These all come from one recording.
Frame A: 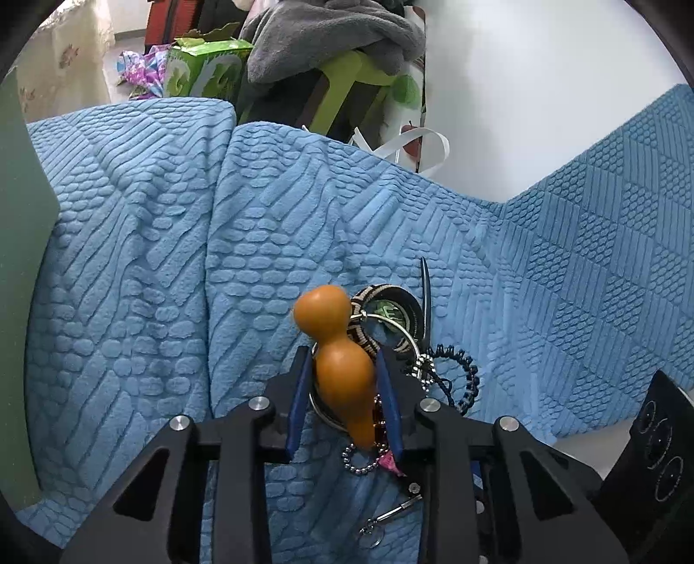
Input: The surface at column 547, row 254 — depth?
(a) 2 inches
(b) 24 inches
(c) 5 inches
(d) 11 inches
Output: d
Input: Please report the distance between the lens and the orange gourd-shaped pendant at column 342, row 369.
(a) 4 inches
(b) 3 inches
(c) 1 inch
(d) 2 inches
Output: a
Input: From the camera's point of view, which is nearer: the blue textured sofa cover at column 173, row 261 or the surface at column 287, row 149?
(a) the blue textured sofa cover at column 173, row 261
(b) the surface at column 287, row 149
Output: a
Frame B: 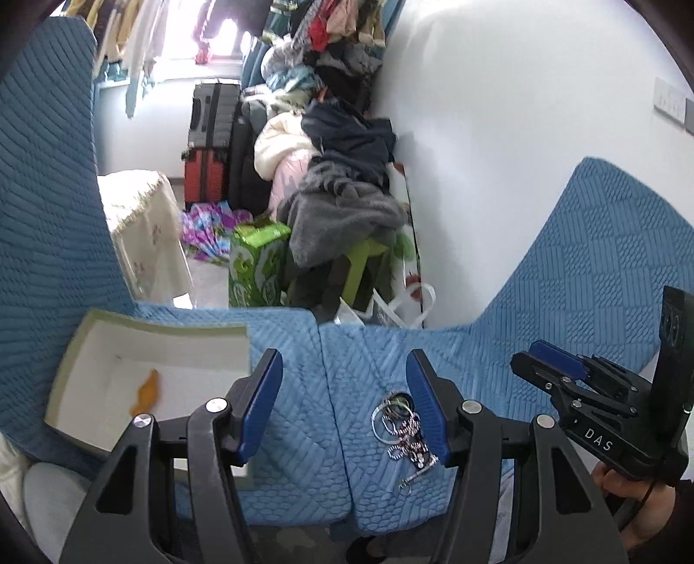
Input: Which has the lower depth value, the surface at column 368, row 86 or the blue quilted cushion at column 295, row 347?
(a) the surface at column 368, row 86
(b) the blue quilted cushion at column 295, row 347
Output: b
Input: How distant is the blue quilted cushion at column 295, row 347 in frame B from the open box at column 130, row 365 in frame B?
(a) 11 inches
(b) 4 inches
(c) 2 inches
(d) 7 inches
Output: a
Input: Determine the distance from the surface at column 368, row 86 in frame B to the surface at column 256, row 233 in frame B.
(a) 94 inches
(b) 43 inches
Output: b
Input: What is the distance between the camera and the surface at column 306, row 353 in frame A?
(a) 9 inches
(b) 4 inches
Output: b
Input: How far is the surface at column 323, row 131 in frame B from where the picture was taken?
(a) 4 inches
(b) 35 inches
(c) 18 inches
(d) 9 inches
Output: b
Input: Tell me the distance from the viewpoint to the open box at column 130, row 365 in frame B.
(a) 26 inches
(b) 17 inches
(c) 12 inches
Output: c
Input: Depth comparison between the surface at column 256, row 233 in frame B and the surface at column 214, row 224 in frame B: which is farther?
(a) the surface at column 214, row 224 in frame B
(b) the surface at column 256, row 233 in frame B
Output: a
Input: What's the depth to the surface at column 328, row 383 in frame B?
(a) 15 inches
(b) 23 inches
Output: a
